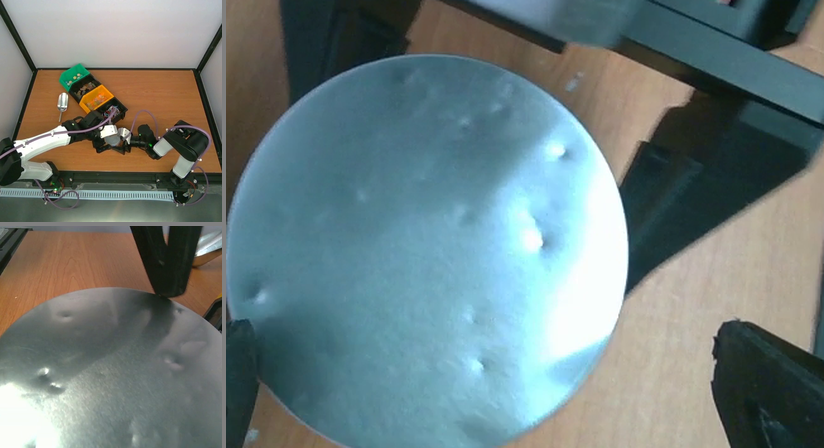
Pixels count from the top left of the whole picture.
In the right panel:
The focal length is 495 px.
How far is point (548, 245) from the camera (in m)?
0.10
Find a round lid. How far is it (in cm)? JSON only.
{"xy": [425, 249], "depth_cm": 10.1}
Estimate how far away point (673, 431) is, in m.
0.19
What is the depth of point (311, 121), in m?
0.11
